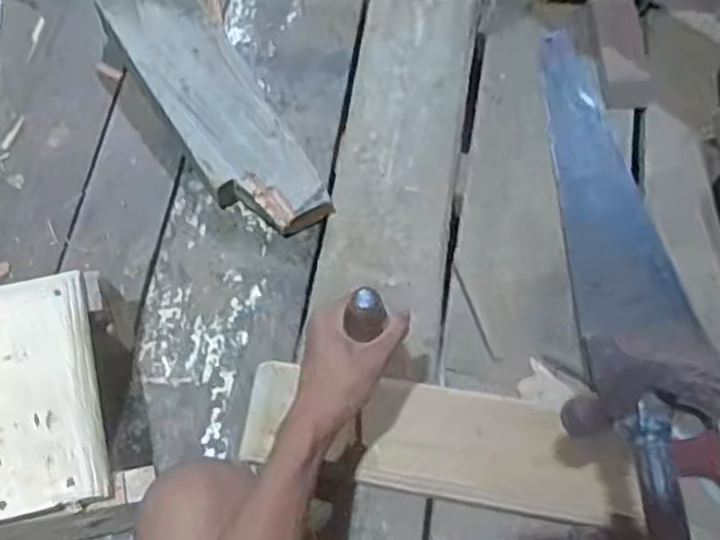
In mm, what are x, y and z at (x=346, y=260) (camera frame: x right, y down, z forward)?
(-18, -7, 789)

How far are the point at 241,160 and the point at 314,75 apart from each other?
0.192 metres

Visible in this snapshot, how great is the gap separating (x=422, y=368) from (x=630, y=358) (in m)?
0.196

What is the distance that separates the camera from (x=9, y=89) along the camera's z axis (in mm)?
853

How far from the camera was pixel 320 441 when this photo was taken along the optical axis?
507 mm

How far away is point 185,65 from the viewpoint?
2.686 ft

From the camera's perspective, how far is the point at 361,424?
26.30 inches

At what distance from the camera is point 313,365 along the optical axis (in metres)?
0.533

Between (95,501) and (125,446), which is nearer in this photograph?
(95,501)

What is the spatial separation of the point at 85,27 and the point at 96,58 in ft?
0.173

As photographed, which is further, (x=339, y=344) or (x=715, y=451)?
(x=715, y=451)

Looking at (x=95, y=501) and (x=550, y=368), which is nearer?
(x=95, y=501)

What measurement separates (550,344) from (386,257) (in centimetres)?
19.4

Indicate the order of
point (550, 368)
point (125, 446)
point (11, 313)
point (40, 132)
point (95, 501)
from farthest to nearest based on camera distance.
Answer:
point (40, 132) > point (550, 368) > point (125, 446) > point (11, 313) > point (95, 501)

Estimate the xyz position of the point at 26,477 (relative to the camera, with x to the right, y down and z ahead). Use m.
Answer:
(-0.273, 0.170, 0.523)

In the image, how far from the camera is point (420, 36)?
0.949 m

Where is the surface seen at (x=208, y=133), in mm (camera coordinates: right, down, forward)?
(-171, -149, 783)

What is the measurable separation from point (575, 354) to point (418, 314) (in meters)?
0.160

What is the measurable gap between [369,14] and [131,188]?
1.273 ft

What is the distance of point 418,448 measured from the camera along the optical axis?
0.675 metres

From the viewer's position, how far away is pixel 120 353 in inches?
27.56

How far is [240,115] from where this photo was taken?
0.793 metres

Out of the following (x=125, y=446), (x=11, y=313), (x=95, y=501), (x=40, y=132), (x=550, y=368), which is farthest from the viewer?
(x=40, y=132)
